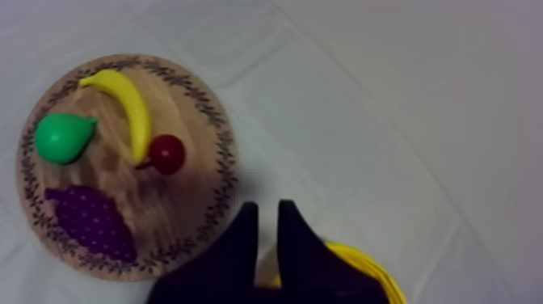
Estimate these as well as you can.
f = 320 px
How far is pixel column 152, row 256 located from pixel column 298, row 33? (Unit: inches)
approximately 16.5 inches

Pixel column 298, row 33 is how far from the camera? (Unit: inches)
approximately 20.3 inches

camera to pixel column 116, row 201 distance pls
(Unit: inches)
approximately 13.7 inches

